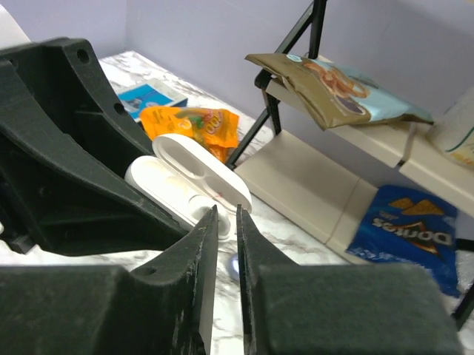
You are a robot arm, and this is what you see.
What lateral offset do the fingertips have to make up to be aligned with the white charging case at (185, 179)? Approximately 2.3 centimeters left.
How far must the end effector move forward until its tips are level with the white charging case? The white charging case is 2.2 centimeters ahead.
